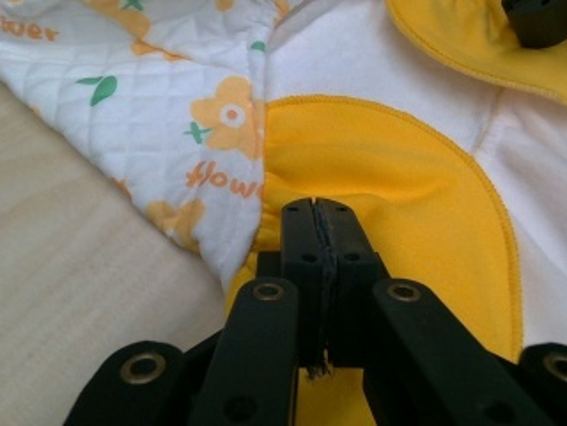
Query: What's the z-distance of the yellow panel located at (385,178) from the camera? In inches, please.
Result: 4.3 in.
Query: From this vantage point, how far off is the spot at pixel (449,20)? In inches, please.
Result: 5.8 in.
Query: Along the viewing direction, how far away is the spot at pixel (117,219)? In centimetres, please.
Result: 11.8 cm.
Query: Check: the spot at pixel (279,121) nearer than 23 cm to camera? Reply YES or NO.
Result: YES.
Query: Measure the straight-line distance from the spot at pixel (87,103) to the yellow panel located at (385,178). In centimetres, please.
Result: 10.0 cm.
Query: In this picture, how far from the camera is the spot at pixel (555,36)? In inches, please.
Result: 5.5 in.
